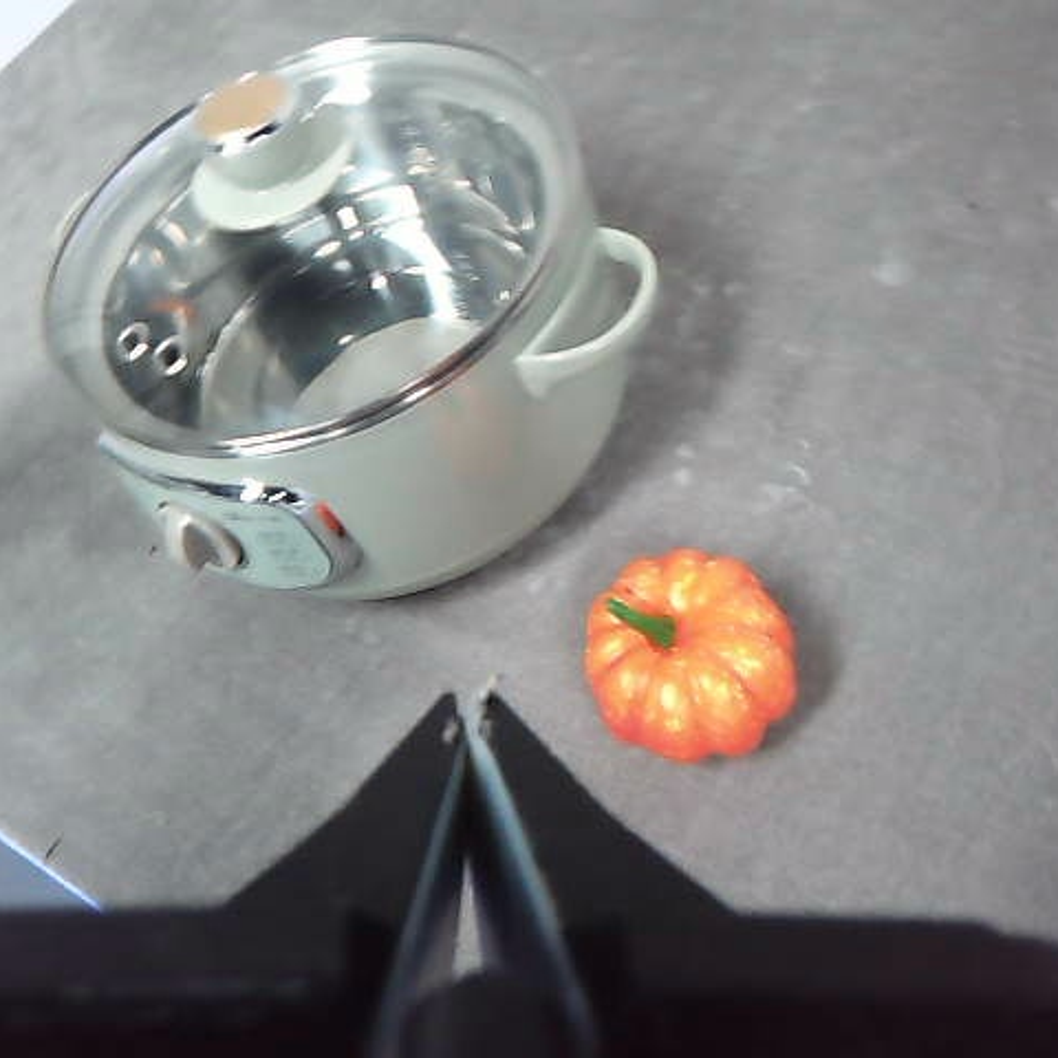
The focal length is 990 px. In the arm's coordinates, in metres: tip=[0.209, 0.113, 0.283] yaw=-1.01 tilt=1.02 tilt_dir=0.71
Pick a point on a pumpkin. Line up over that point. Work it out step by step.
Pumpkin: pixel (688, 655)
Spot straight below the gripper: (635, 1049)
Error right in the image: about 0.036 m
Error up in the image: about 0.119 m
Image right, in the arm's axes = (cos(yaw), sin(yaw)) = (cos(-1.01), sin(-1.01)) = (0.532, -0.847)
Image up, in the arm's axes = (-sin(yaw), cos(yaw)) = (0.847, 0.532)
Move = error right * image right + error up * image up = 0.036 * (0.532, -0.847) + 0.119 * (0.847, 0.532) = (0.120, 0.033) m
New position = tip + move = (0.209, 0.113) + (0.120, 0.033) = (0.329, 0.146) m
Distance to move = sqrt(0.120^2 + 0.033^2) = 0.124 m
Already lined up (within 0.02 m)? 0.124 >= 0.02, so no
